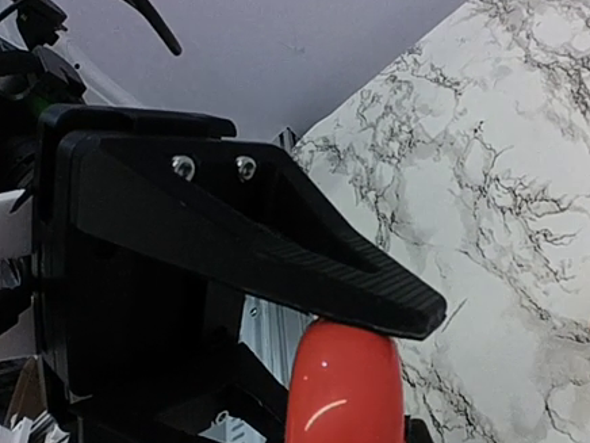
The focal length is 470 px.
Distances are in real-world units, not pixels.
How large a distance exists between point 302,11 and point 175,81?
22.1cm

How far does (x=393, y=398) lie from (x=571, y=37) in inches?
17.33

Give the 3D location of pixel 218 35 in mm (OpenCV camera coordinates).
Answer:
(-114, -271, 643)

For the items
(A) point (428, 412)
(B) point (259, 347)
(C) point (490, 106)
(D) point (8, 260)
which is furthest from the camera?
(B) point (259, 347)

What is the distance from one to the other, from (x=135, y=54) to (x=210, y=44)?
0.116m

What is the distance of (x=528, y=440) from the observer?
0.218 meters

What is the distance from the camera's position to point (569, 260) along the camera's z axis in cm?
26.3

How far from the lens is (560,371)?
22.7 centimetres

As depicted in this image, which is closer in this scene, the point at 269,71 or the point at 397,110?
the point at 397,110

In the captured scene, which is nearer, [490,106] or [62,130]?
[62,130]

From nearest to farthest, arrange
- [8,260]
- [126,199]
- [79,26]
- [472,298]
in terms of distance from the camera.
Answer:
[126,199] < [8,260] < [472,298] < [79,26]

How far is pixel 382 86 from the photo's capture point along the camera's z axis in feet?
1.935

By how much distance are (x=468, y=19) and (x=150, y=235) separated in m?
0.569

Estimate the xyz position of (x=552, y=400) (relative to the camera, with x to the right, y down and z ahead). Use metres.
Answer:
(0.144, 0.101, 0.221)

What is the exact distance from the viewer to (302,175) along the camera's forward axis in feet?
0.412

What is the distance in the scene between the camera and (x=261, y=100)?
2.331ft

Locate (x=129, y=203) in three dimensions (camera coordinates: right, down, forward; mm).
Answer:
(-34, -4, 91)

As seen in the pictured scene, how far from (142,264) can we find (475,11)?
22.13 inches

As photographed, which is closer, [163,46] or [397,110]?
[397,110]

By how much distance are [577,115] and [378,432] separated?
1.146 ft

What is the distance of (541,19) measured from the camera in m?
0.418

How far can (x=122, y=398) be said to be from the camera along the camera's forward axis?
122mm

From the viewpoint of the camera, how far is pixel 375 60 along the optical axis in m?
0.675
